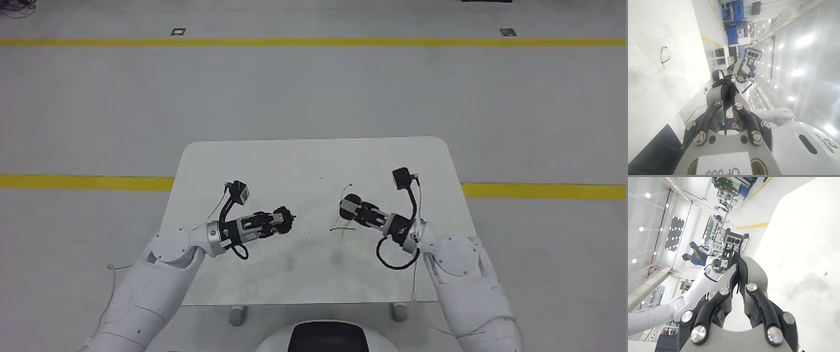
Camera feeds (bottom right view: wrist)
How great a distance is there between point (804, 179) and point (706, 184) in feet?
19.044

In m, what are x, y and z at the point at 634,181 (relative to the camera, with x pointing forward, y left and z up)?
(4.031, 3.886, 3.265)

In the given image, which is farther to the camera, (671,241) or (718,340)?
(671,241)

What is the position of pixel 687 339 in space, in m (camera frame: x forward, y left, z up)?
(0.061, 0.027, -0.044)

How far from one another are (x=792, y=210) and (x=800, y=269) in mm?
332

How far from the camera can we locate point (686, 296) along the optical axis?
50.9cm

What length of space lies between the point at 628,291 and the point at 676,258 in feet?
9.112

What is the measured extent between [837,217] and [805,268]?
17.9 centimetres

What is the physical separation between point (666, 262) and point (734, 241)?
7.879m

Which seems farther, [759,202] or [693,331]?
[759,202]

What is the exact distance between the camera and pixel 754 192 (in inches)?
151.83

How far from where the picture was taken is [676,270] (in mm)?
6880

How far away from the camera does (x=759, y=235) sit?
2422 mm

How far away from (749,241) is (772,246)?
2.372m

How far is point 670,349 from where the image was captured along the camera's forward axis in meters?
3.901

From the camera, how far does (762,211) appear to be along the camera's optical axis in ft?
8.651

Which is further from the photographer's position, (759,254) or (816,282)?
(759,254)

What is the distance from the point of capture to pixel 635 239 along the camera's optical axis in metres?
4.926

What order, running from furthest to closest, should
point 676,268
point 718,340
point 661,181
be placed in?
point 676,268
point 661,181
point 718,340

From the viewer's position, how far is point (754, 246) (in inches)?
96.71

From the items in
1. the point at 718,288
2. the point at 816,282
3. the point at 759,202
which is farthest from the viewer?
the point at 759,202

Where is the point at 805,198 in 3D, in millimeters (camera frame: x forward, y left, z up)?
(441, -329, 302)

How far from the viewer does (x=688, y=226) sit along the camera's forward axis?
6314 mm
